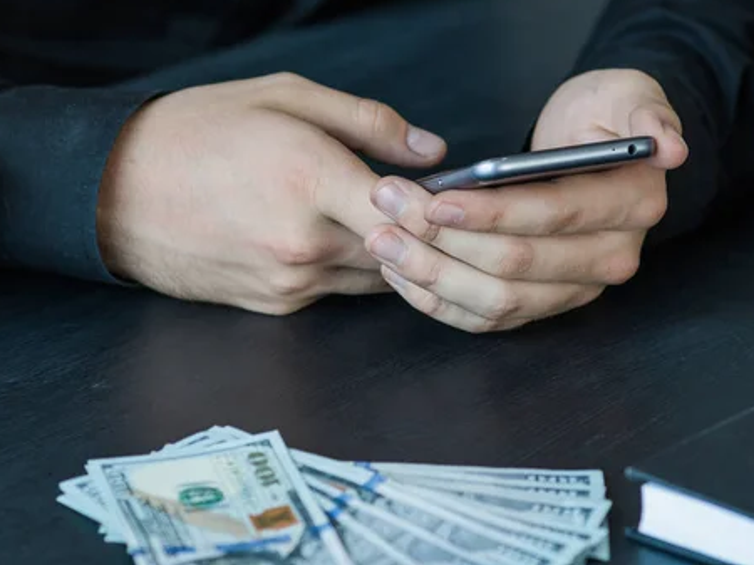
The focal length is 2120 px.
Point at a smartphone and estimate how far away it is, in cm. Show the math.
Position in the image: (542, 165)
Endpoints: (421, 185), (655, 146)
Span in pixels = √((655 − 421)² + (185 − 146)²) = 237 px
Physical span ≈ 12.0 cm
Distance = focal length × physical span ÷ span in pixels = 2120 × 12.0 ÷ 237 = 107.3 cm
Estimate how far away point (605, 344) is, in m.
1.133
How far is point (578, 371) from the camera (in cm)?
110.3
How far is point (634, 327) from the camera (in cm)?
115.2
